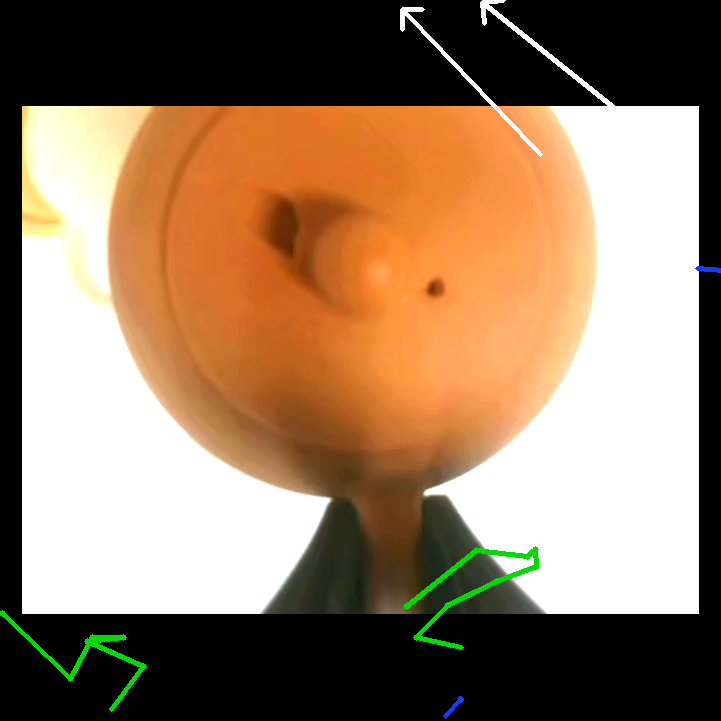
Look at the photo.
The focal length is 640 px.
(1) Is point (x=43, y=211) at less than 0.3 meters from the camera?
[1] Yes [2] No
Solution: [1] Yes
